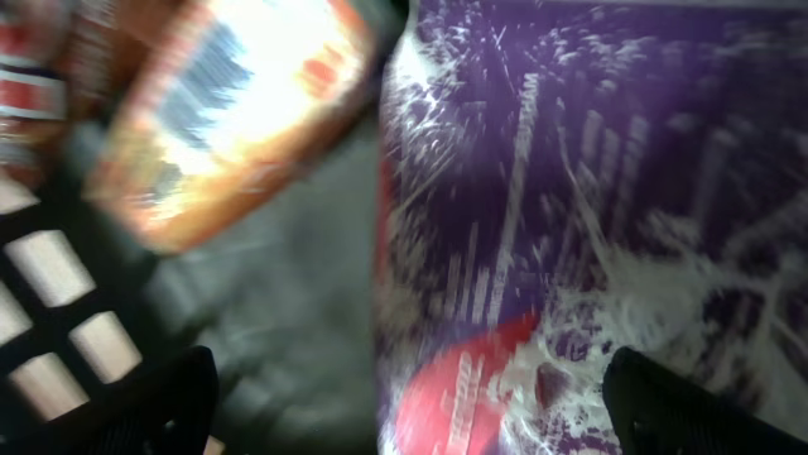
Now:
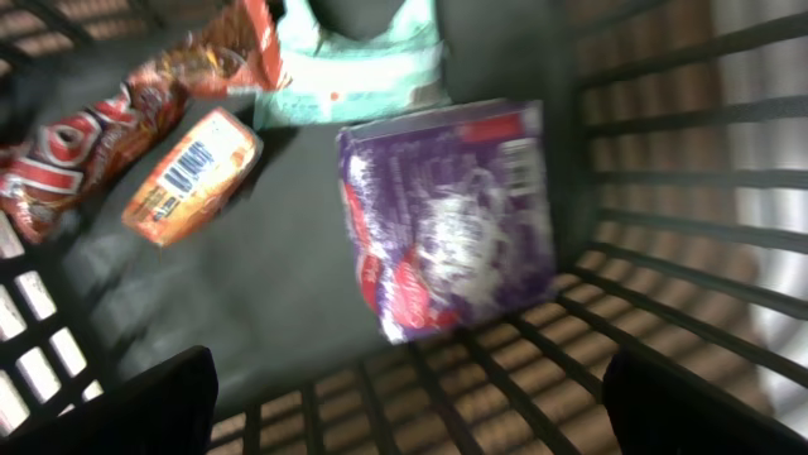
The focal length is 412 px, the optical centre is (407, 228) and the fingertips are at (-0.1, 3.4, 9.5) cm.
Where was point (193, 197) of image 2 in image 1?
[220, 166]
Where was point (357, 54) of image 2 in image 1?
out of view
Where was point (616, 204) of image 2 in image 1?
out of view
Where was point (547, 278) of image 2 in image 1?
out of view
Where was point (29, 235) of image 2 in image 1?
[20, 182]
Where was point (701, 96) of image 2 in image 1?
out of view
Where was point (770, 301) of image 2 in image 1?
out of view
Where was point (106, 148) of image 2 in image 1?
[99, 27]
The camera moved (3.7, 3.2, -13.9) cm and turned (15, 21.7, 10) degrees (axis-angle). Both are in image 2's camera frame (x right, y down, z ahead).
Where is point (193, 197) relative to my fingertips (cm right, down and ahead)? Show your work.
Same point in image 1: (220, 166)
Lens distortion: small
Corrected for the turn = (220, 166) rotated by (-15, -21.7, -10) degrees = (-24, 334)
Disparity in x = -24 - 193 = -217 px
Pixels from centre = -24 - 407 = -431 px
Depth = (focal length × move right - pixels from centre × move ahead) / disparity = (412 × 3.7 - (-431) × (-13.9)) / (-217) = (1524.4 - 5990.9) / (-217) = -4466.5 / (-217) = 20.6 cm
Right of the camera = (x - centre x) × depth / focal length = (193 - 407) × 20.6 / 412 = -10.7 cm
Down from the camera = (y - centre y) × depth / focal length = (197 - 228) × 20.6 / 412 = -1.6 cm
From the fingertips = (right, down, depth) - fingertips = (-10.7, -1.6, 20.6) - (-0.1, 3.4, 9.5) = (-10.6, -5.0, 11.1) cm
Would the fingertips close on that exact spot? no
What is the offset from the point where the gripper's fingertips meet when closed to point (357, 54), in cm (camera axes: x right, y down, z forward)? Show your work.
Same point in image 1: out of view, so can't triangulate
Depth by eye ≈ 22.8 cm
Right of the camera = (x - centre x) × depth / focal length = (357 - 407) × 22.8 / 412 = -2.8 cm
Down from the camera = (y - centre y) × depth / focal length = (54 - 228) × 22.8 / 412 = -9.6 cm
From the fingertips = (right, down, depth) - fingertips = (-2.8, -9.6, 22.8) - (-0.1, 3.4, 9.5) = (-2.7, -13.0, 13.3) cm
Would the fingertips close on that exact spot? no
